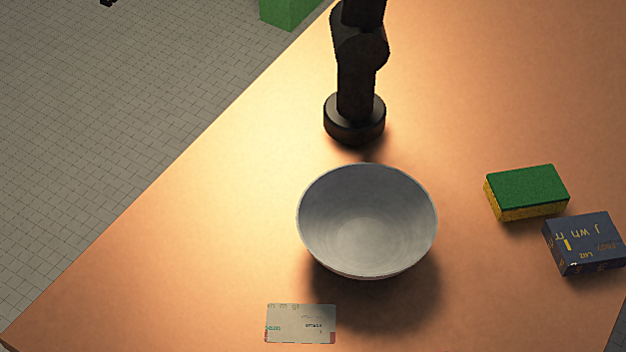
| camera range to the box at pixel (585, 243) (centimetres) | 89 |
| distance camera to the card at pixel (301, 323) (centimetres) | 85 |
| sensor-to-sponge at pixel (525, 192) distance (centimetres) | 94 |
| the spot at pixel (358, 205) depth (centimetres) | 96 |
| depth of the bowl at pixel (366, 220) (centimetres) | 95 |
